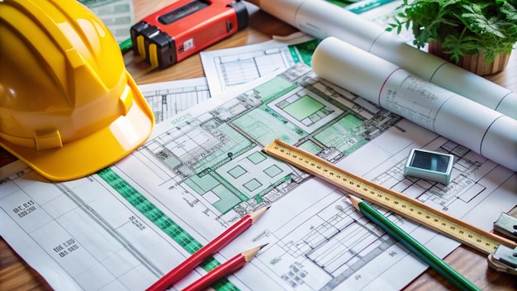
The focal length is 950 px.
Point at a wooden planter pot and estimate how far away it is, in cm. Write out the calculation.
Location: (473, 61)
Edge pixels: (428, 50), (504, 68)
Size in the image = sqrt((504 - 428)^2 + (68 - 50)^2) = 78 px
Actual size ≈ 10.2 cm
Depth = focal length * actual size / size in the image = 950 * 10.2 / 78 = 124.2 cm
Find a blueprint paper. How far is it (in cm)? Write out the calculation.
Location: (252, 61)
Edge pixels: (205, 74), (316, 42)
Size in the image = sqrt((316 - 205)^2 + (74 - 42)^2) = 116 px
Actual size ≈ 16.1 cm
Depth = focal length * actual size / size in the image = 950 * 16.1 / 116 = 131.9 cm
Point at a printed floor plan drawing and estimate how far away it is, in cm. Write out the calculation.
Location: (174, 96)
Edge pixels: (147, 102), (207, 88)
Size in the image = sqrt((207 - 147)^2 + (102 - 88)^2) = 62 px
Actual size ≈ 8.2 cm
Depth = focal length * actual size / size in the image = 950 * 8.2 / 62 = 125.6 cm
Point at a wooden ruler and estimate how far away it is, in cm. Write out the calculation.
Location: (390, 198)
Edge pixels: (266, 146), (514, 248)
Size in the image = sqrt((514 - 266)^2 + (248 - 146)^2) = 268 px
Actual size ≈ 31.0 cm
Depth = focal length * actual size / size in the image = 950 * 31.0 / 268 = 109.9 cm
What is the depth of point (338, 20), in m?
1.316
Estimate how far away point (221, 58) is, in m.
1.320
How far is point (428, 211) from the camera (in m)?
1.084
